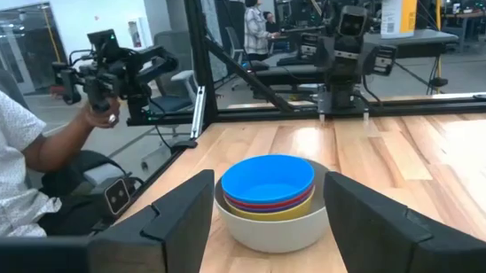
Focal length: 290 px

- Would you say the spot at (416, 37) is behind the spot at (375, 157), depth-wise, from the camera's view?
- yes
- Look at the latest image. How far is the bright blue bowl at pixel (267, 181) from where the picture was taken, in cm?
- 40.0 centimetres
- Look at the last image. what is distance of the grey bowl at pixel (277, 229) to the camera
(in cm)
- 30.2 centimetres
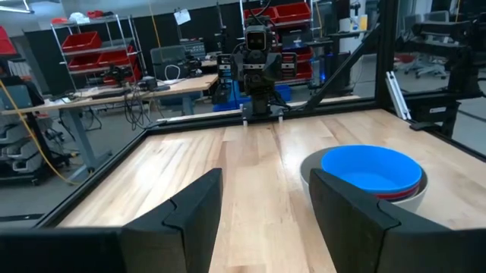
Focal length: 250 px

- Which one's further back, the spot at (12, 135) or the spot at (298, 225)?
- the spot at (12, 135)
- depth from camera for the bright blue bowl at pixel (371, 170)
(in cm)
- 36.5 centimetres
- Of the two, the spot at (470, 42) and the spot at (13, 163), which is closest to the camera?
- the spot at (470, 42)
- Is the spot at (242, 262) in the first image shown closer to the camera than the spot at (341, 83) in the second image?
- yes
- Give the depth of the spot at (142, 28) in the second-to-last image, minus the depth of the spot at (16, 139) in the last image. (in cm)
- 128.4 centimetres
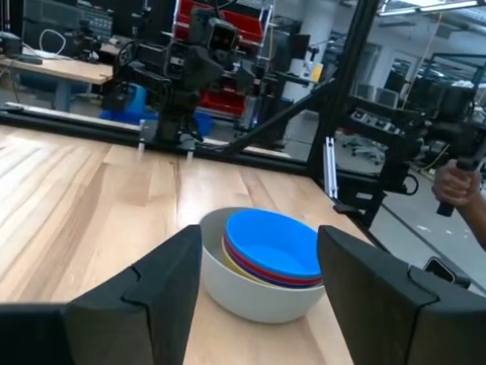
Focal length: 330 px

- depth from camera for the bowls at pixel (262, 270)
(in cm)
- 31.6 centimetres
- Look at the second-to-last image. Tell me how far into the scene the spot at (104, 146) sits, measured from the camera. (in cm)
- 318.4 centimetres
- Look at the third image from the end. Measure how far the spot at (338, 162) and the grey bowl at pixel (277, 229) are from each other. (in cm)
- 26.3 centimetres
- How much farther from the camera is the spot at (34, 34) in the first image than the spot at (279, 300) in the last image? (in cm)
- 350.9 centimetres
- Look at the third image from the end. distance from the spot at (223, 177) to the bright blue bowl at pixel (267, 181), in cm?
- 6.6 centimetres
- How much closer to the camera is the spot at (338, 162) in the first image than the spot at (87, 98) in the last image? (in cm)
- 226.4 centimetres
